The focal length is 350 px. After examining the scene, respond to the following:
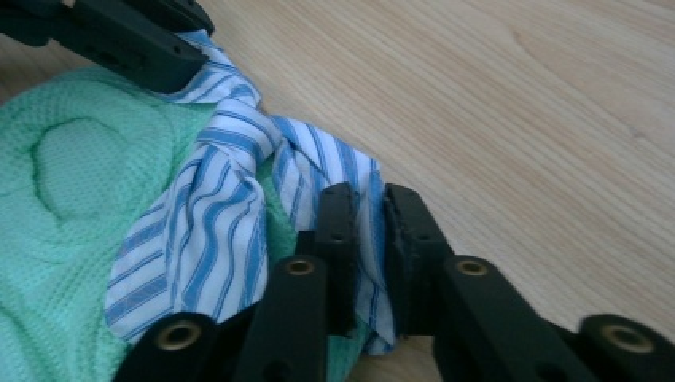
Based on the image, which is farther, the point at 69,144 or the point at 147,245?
the point at 69,144

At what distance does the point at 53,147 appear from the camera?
4.47 inches

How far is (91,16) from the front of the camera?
0.350 feet

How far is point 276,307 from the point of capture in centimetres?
5.6

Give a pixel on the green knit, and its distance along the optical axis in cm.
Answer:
(72, 175), 10.7 cm

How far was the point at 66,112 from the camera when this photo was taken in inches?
4.51

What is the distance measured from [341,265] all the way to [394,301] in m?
0.017

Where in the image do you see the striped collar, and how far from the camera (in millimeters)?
(215, 207), 91 millimeters

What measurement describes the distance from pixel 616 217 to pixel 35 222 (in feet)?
0.582

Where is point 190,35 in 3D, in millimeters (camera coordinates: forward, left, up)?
(134, 57, 60)

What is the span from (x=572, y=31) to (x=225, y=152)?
13.9 centimetres

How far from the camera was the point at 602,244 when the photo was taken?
106 mm

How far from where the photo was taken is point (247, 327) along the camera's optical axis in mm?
62

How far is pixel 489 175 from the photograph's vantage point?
0.117 metres

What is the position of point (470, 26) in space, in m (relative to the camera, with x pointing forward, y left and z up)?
(0.139, -0.054, 0.067)

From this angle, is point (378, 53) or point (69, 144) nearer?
point (69, 144)

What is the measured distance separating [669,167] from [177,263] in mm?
153

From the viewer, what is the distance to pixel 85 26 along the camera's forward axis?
0.109 meters

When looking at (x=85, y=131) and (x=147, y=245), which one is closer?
(x=147, y=245)
